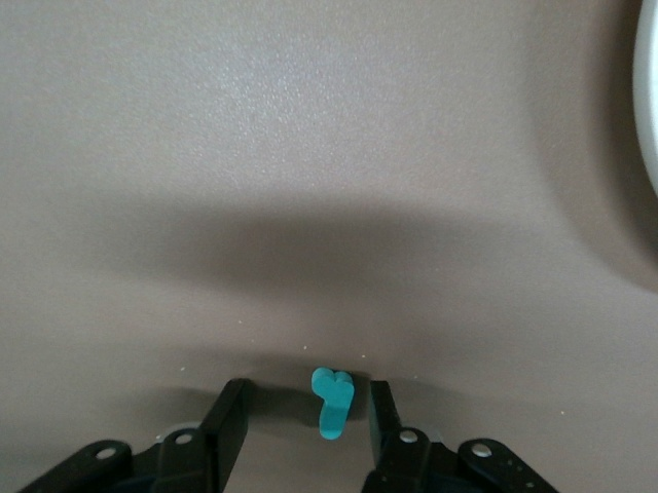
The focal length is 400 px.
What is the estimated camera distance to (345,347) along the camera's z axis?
155mm

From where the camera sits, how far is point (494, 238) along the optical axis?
0.492 feet

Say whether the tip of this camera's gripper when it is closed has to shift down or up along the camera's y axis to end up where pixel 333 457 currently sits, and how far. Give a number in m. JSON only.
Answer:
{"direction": "down", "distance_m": 0.023}

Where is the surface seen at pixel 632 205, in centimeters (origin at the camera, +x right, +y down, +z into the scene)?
(11.5, -1.7, 15.0)

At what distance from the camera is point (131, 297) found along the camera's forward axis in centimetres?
14.6

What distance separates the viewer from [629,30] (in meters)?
0.137

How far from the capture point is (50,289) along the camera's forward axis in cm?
14.3

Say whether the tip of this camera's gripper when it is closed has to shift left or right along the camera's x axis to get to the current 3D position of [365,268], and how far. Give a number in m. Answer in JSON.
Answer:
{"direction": "right", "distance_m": 0.023}

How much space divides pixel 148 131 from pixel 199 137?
1.7 centimetres

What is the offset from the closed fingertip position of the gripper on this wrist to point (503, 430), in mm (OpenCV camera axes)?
(82, 14, 2)

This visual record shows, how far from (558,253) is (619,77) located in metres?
0.065

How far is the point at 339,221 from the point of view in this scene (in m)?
0.145

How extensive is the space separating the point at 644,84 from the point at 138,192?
0.554 feet

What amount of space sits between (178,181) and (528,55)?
13.0 centimetres

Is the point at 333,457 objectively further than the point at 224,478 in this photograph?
Yes

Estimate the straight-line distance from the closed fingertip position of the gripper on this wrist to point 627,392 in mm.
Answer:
135

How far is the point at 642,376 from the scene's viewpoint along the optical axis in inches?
6.52

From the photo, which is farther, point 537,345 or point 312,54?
point 537,345

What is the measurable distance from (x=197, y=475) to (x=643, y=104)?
16.6 cm

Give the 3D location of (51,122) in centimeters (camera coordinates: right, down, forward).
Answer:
(-9.4, -4.3, 13.2)

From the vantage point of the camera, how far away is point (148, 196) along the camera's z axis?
0.139 metres

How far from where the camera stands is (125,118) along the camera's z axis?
134 mm

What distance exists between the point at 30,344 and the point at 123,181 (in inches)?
2.82

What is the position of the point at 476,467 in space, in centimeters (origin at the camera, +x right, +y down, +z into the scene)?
(3.6, 5.5, 9.9)

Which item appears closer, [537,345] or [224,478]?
[224,478]
